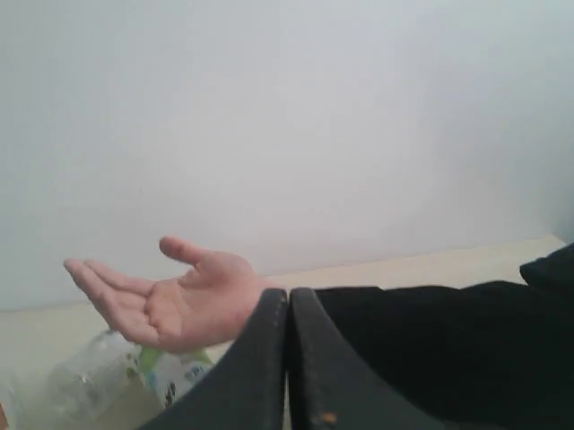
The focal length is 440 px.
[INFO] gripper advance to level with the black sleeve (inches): 4.4
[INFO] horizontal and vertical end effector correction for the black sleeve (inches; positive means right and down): [4.6, 4.2]
